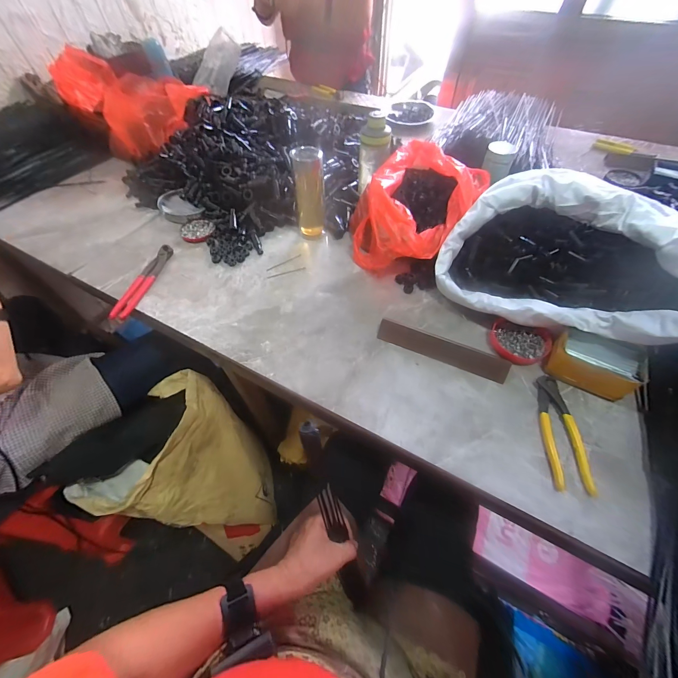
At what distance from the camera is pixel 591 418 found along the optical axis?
0.462 m

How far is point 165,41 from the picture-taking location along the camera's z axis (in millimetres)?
1286

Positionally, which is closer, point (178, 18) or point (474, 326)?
point (474, 326)

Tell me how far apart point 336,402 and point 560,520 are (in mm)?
324

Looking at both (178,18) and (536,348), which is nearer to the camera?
(536,348)

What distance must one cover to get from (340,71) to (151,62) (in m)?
0.697

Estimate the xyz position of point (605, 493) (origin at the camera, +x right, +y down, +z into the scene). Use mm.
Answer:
(351, 203, 407)

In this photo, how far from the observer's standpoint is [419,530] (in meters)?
0.634

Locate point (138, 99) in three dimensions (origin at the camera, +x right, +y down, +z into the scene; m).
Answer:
(-0.543, -0.648, 0.836)

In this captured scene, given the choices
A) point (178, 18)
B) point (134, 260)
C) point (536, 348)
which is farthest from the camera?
point (178, 18)

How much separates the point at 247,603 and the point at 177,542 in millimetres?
886

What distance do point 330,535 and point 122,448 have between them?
56.7 centimetres

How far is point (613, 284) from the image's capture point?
0.492 metres

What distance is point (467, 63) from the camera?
1812mm

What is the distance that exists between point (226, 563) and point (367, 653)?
82.6 cm

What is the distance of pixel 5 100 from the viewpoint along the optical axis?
970mm

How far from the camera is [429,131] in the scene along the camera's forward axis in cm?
108.9

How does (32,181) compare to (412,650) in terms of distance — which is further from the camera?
(32,181)

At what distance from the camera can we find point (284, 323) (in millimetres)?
580

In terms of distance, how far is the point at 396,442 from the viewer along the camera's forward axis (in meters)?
0.449

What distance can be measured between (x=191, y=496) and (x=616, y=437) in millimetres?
792

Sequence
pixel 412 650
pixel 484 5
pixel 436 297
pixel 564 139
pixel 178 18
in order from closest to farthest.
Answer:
1. pixel 412 650
2. pixel 436 297
3. pixel 564 139
4. pixel 178 18
5. pixel 484 5

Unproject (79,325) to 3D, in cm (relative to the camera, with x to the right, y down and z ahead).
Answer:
(-116.7, -6.1, 138.8)
